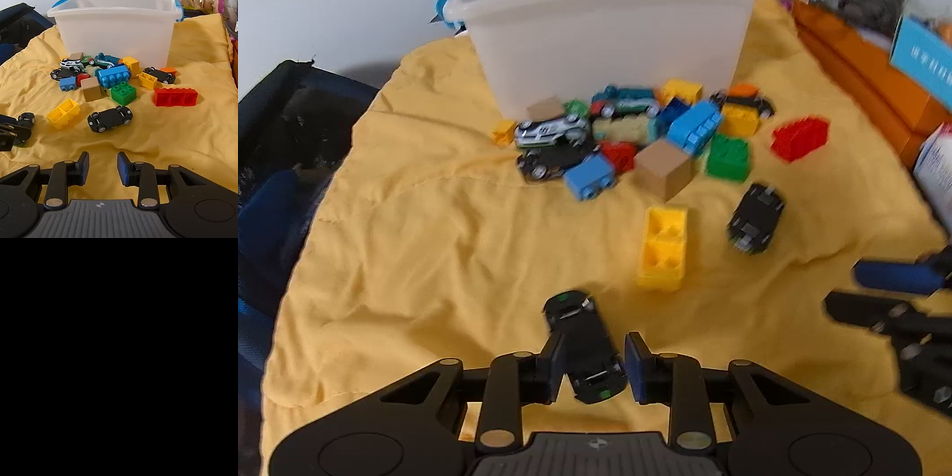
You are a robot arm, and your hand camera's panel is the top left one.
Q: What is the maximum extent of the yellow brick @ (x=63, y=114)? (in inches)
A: approximately 2.1in
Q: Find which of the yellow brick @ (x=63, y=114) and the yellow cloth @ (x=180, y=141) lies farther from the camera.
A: the yellow brick
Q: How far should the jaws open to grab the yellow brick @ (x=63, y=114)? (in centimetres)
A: approximately 3.1cm
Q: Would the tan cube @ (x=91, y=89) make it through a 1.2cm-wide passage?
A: no
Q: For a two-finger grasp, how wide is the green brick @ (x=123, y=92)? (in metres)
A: approximately 0.039m
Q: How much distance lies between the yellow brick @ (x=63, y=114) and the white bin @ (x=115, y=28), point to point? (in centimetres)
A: approximately 18.7cm
